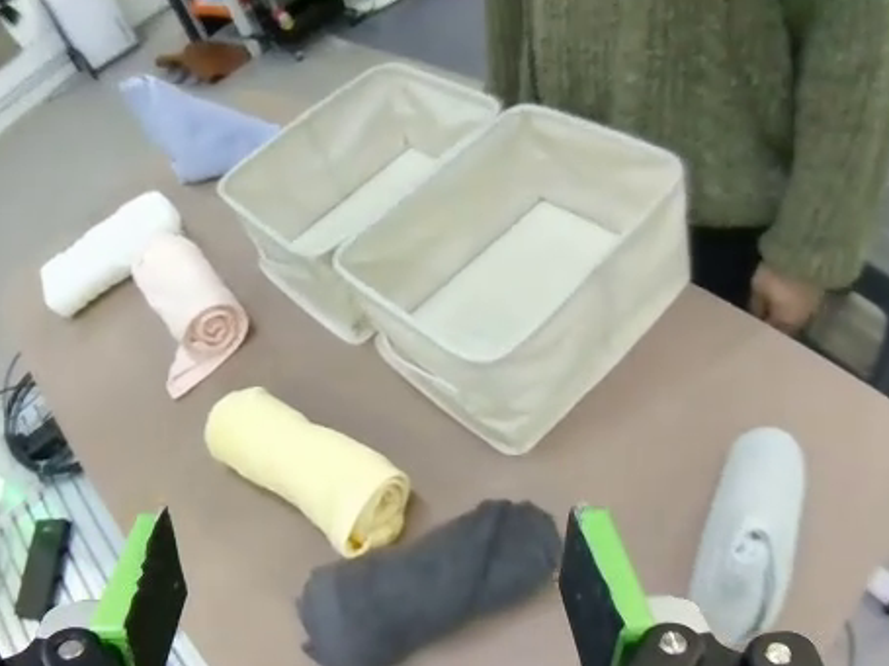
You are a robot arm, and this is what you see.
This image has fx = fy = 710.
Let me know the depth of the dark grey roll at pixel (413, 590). 51.0 cm
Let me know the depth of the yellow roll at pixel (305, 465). 60.2 cm
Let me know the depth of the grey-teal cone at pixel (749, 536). 33.4 cm
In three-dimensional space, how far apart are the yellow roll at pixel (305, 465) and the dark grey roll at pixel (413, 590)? 14.9 cm
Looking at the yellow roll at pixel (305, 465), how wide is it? 7.6 cm
